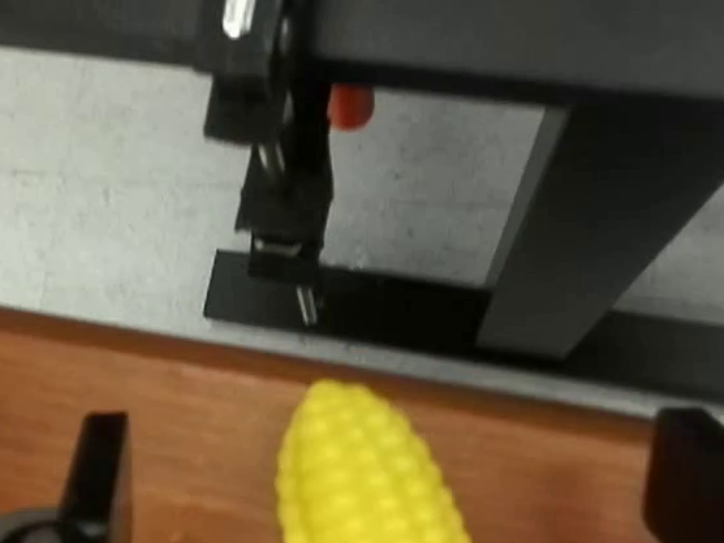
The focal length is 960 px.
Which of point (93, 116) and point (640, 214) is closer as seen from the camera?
point (640, 214)

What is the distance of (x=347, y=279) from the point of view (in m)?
0.957

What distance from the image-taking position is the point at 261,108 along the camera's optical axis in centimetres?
22.4

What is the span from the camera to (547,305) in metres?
0.630

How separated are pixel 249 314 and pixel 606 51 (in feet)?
2.462

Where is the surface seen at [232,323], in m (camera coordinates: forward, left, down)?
(0.978, 0.134, 0.054)

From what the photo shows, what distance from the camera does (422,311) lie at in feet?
3.096

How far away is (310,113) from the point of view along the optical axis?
0.259 metres

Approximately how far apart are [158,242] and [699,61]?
85.5 centimetres

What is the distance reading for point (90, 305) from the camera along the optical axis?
40.51 inches

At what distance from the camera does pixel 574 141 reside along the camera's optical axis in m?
0.382

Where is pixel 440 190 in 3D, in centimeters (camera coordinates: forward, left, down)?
(103.8, -8.0, -8.4)

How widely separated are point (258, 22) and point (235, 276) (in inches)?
30.94

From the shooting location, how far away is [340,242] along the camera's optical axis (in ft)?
3.362

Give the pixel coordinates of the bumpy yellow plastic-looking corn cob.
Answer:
(375, 526)

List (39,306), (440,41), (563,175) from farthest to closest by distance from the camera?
(39,306) → (563,175) → (440,41)

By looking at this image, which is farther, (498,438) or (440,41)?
(440,41)

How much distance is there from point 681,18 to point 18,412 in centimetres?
18.5
